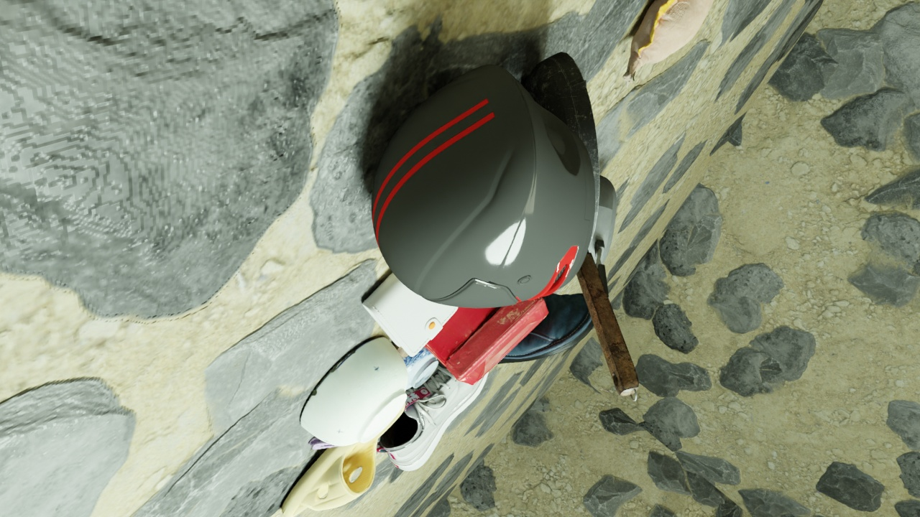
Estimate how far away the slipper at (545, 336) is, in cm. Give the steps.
Edges: (501, 360), (593, 325)
Actual size across the line of sight ≈ 14.7 cm
Size in the image = √((593 - 501)² + (360 - 325)²) = 98 px
Focal length ≈ 660 px
Depth = focal length · actual size / size in the image = 660 · 14.7 / 98 = 99.0 cm
